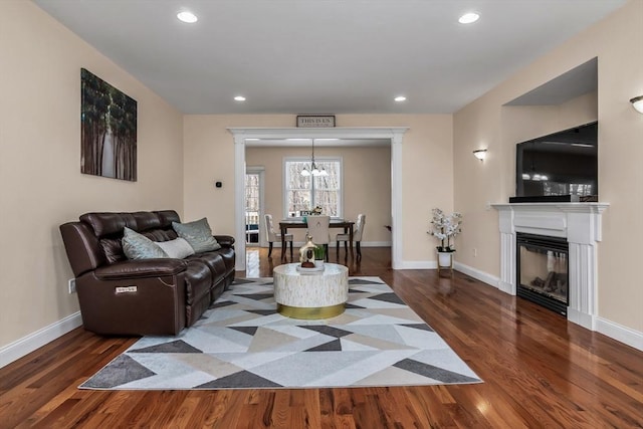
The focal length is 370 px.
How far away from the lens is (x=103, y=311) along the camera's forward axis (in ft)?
9.27

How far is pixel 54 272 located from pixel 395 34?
11.5 ft

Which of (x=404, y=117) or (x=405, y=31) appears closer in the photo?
(x=405, y=31)

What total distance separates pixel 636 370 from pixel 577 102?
10.4 feet

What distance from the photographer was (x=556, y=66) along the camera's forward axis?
3607mm

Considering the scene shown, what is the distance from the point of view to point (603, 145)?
3.06 m

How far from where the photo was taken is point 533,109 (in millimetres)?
4605

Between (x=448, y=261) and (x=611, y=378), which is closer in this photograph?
(x=611, y=378)

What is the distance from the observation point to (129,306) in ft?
9.20

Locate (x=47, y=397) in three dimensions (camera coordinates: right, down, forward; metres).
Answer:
(-1.50, 1.00, 2.00)

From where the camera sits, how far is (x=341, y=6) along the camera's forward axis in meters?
2.82

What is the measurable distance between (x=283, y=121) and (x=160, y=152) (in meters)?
1.97

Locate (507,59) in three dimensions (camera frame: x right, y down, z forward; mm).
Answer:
(1969, -1634, 3863)

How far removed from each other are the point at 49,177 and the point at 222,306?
1.91m

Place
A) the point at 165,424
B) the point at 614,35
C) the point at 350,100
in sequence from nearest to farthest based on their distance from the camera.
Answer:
the point at 165,424, the point at 614,35, the point at 350,100

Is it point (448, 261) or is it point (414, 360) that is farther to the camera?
point (448, 261)

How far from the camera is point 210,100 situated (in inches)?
205

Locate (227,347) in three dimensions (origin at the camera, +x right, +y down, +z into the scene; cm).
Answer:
(-69, 98, 270)

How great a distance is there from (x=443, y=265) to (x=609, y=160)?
2980 mm

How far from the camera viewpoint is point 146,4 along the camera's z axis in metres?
2.77

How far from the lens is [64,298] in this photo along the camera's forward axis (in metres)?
3.07

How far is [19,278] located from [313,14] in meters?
2.95

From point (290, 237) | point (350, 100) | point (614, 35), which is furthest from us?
point (290, 237)
